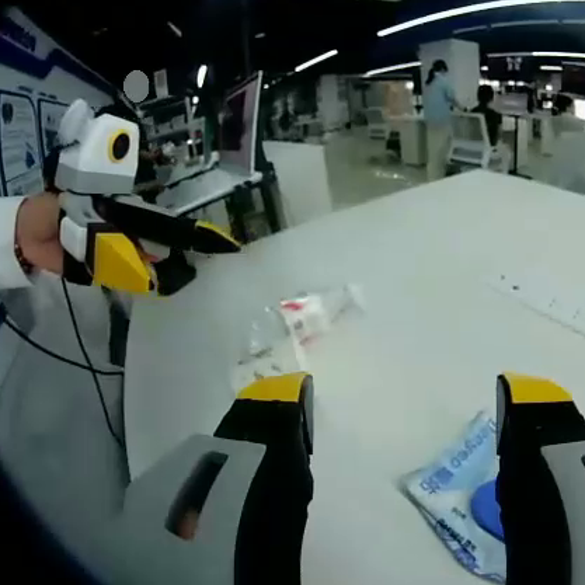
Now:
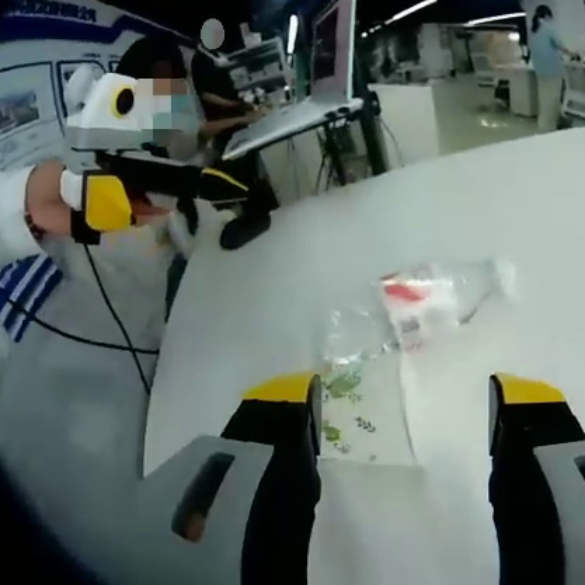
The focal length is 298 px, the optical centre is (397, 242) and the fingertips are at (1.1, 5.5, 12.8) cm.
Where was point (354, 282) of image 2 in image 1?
[265, 311]
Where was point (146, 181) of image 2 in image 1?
[139, 228]
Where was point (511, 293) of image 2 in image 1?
[367, 312]
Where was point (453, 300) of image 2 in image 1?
[329, 324]
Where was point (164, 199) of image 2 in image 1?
[156, 247]
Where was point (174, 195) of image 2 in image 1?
[166, 244]
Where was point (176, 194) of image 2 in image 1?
[167, 243]
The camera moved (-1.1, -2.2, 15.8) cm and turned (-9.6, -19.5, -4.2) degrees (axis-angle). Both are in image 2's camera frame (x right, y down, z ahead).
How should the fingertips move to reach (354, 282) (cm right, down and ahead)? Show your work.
Same point in image 1: (265, 311)
Lens distortion: too large to triangulate
Depth ≈ 32.2 cm
Right of the camera ≈ -4.8 cm
Down from the camera ≈ 4.4 cm
Offset = (right, down, depth) − fingertips = (-4.8, 4.4, 32.2) − (1.1, 5.5, 12.8) = (-5.9, -1.1, 19.4) cm
Between the fingers? no
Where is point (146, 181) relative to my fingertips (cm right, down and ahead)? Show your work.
Same point in image 1: (139, 228)
Lens distortion: too large to triangulate
Depth ≈ 18.4 cm
Right of the camera ≈ -21.7 cm
Down from the camera ≈ -5.3 cm
Offset = (right, down, depth) − fingertips = (-21.7, -5.3, 18.4) − (1.1, 5.5, 12.8) = (-22.8, -10.8, 5.6) cm
Between the fingers? no
